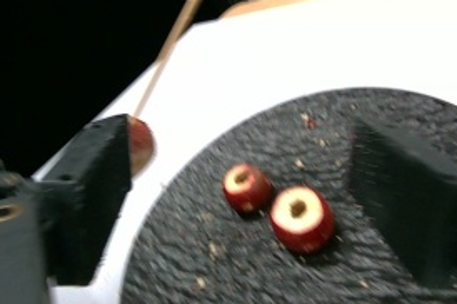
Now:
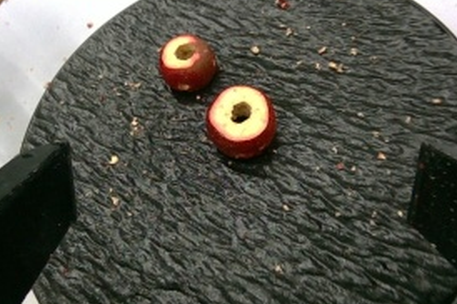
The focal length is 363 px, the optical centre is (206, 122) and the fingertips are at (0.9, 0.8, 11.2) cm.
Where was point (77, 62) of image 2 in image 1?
[158, 210]
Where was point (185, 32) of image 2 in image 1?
[239, 164]
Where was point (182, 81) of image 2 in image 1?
[245, 200]
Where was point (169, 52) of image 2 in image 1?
[229, 181]
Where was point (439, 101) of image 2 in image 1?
out of view
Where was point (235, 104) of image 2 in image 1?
[290, 202]
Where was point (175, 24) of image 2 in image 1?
[230, 162]
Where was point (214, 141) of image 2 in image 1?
[282, 241]
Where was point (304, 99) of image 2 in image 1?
[351, 189]
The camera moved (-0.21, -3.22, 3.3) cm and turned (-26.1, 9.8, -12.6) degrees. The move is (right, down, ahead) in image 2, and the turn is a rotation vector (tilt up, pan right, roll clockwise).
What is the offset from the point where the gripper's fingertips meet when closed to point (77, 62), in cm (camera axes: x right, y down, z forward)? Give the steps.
In image 1: (158, 210)
Lens distortion: small
With the camera's turn undone = (158, 210) rotated by (26.1, -9.8, 12.6) degrees = (92, 22)
Disparity in y = 22 - 62 = -40 px
Pixels from centre = 22 - 122 = -100 px
Depth = (focal length × move down - pixels from centre × move ahead) / disparity = (363 × (-3.22) - (-100) × 3.3) / (-40) = (-1168.86 - (-330)) / (-40) = -838.86 / (-40) = 21.0 cm
Right of the camera = (x - centre x) × depth / focal length = (77 - 206) × 21.0 / 363 = -7.5 cm
Down from the camera = (y - centre y) × depth / focal length = (62 - 122) × 21.0 / 363 = -3.5 cm
From the fingertips = (right, down, depth) - fingertips = (-7.5, -3.5, 21.0) - (0.9, 0.8, 11.2) = (-8.4, -4.3, 9.8) cm
If I closed now, would that point be between the fingertips? no
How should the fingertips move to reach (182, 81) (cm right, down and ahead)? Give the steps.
In image 1: (245, 200)
Lens distortion: small
With the camera's turn undone = (245, 200) rotated by (26.1, -9.8, 12.6) degrees = (183, 32)
Disparity in y = 32 - 81 = -49 px
Pixels from centre = 32 - 122 = -90 px
Depth = (focal length × move down - pixels from centre × move ahead) / disparity = (363 × (-3.22) - (-90) × 3.3) / (-49) = (-1168.86 - (-297)) / (-49) = -871.86 / (-49) = 17.8 cm
Right of the camera = (x - centre x) × depth / focal length = (182 - 206) × 17.8 / 363 = -1.2 cm
Down from the camera = (y - centre y) × depth / focal length = (81 - 122) × 17.8 / 363 = -2.0 cm
From the fingertips = (right, down, depth) - fingertips = (-1.2, -2.0, 17.8) - (0.9, 0.8, 11.2) = (-2.1, -2.8, 6.6) cm
If I closed now, would that point be between the fingertips? no
